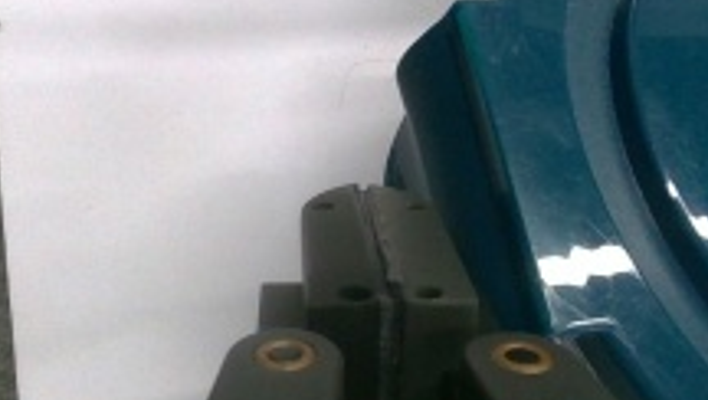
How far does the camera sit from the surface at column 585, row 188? 0.088 m.
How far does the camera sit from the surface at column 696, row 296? 0.087 m.
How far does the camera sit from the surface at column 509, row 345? 0.075 m.
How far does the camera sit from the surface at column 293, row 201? 0.151 m.
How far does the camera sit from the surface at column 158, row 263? 0.137 m.
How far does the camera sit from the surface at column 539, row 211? 0.085 m.
